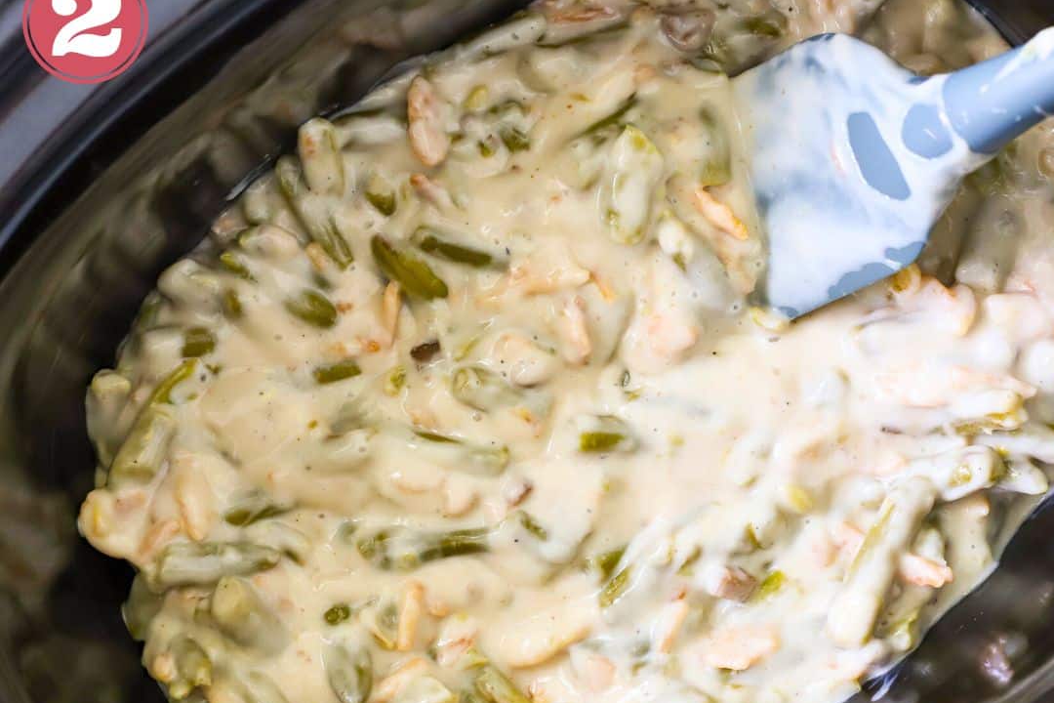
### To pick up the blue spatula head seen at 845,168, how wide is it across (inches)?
Around 2.3 inches across.

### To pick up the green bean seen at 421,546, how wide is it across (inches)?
Around 0.4 inches across.

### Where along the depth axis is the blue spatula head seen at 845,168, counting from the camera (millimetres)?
The camera is 516 millimetres from the blue spatula head seen at 845,168.

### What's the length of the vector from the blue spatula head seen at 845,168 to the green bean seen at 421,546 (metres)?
Straight line: 0.148 metres.

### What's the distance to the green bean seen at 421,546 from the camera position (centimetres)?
It's about 53.8 centimetres away.

